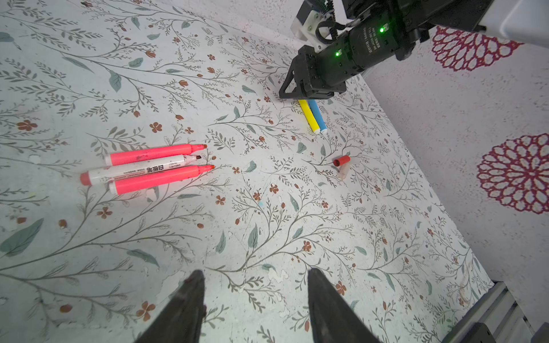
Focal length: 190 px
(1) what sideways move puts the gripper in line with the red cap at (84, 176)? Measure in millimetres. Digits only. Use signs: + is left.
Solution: 180
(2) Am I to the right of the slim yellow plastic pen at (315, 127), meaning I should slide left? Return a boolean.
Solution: False
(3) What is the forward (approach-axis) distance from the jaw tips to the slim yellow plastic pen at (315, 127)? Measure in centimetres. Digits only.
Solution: 36.3
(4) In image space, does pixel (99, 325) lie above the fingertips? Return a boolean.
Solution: False
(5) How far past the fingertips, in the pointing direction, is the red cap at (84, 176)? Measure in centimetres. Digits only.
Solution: 11.8
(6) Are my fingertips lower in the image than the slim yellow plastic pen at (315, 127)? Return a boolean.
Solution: True
